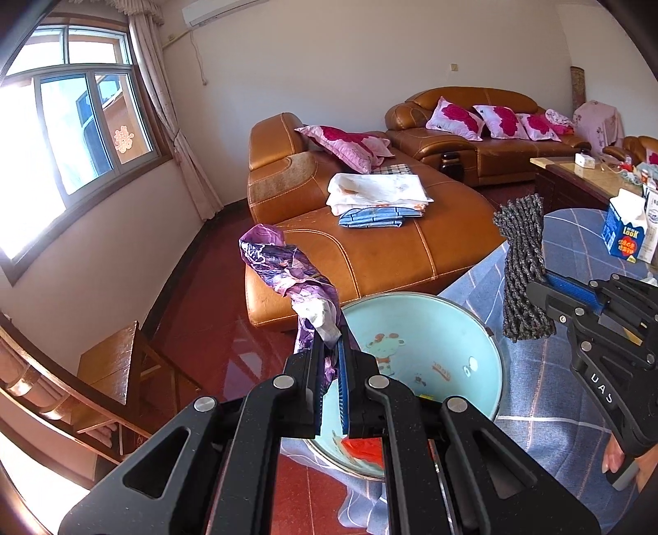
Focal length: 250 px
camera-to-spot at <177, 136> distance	1769 mm
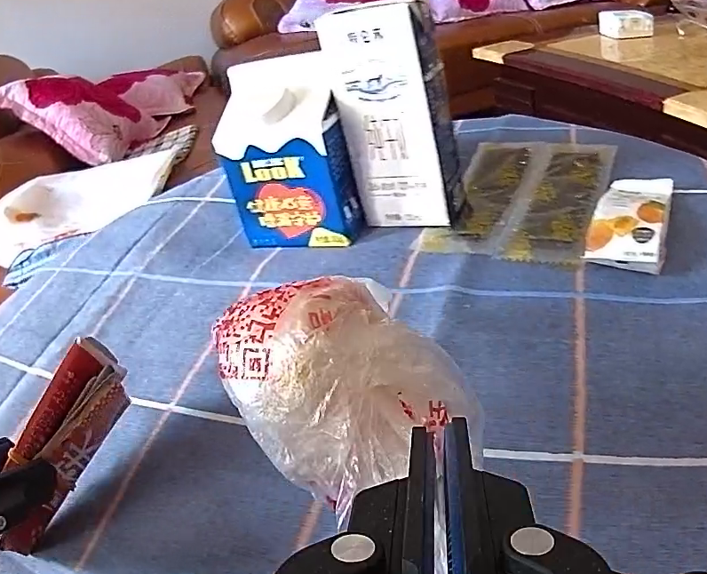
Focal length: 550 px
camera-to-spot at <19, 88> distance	1271 mm
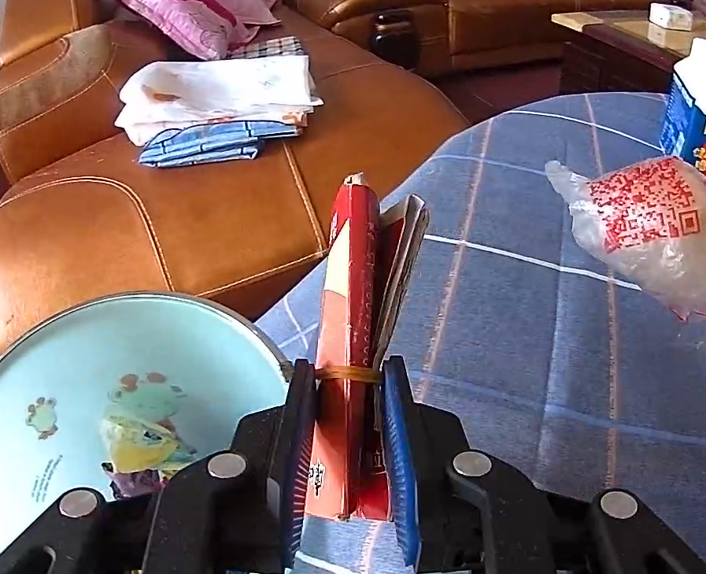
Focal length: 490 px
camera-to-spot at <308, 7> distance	1687 mm
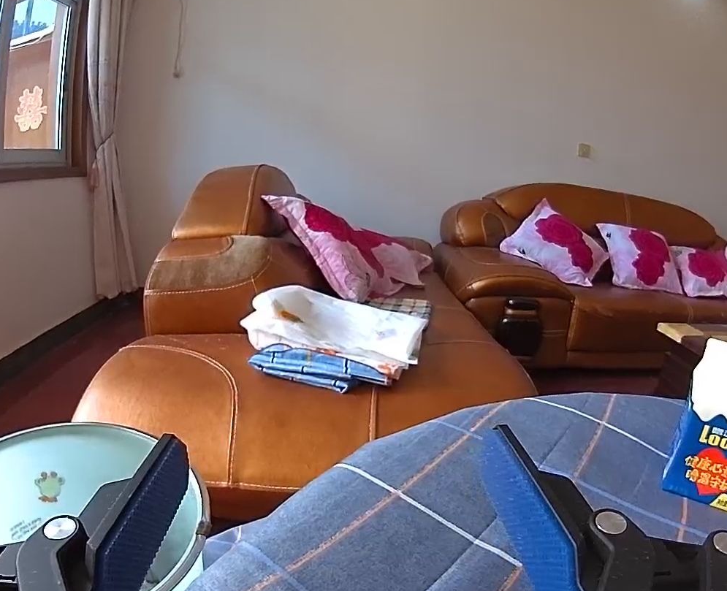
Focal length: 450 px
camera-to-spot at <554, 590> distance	66 mm
